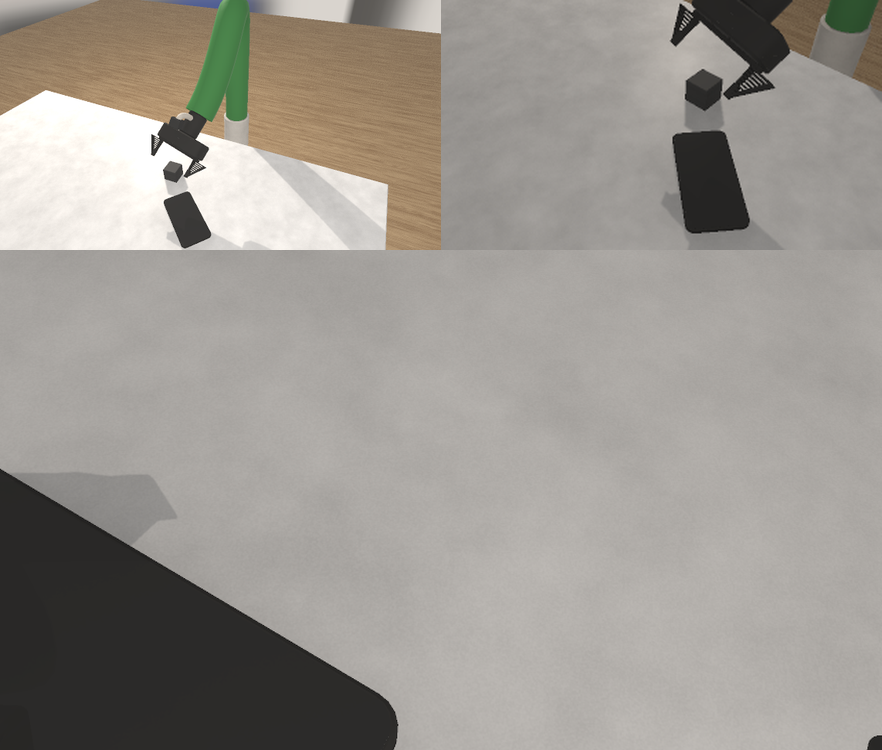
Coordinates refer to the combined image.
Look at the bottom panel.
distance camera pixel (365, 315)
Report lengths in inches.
Its depth is about 11.6 in.
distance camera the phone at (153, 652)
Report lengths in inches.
Its depth is about 8.0 in.
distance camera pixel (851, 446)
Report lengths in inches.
Its depth is about 11.0 in.
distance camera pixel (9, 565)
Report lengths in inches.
Its depth is about 8.4 in.
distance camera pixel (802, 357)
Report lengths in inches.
Its depth is about 11.9 in.
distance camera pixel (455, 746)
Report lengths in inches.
Its depth is about 8.1 in.
